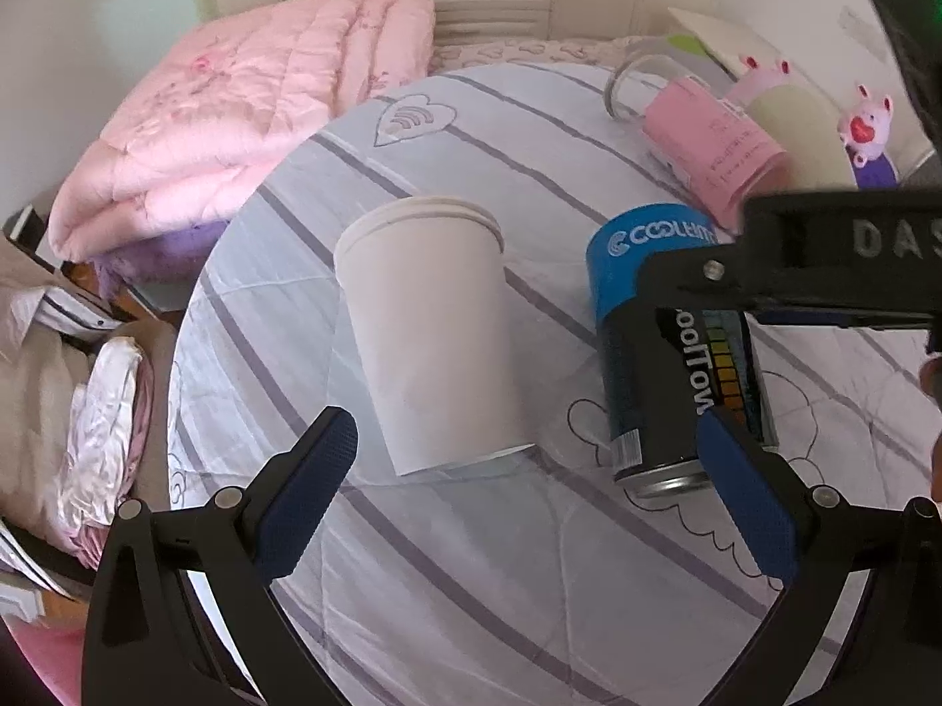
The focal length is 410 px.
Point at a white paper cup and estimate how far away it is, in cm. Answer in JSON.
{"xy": [420, 266], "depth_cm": 13.7}
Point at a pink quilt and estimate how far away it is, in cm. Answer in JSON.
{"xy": [257, 80], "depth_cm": 63.8}
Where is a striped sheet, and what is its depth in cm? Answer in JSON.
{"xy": [512, 585], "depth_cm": 12.8}
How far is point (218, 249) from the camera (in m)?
0.208
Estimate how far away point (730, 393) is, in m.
0.118
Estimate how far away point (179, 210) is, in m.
0.578
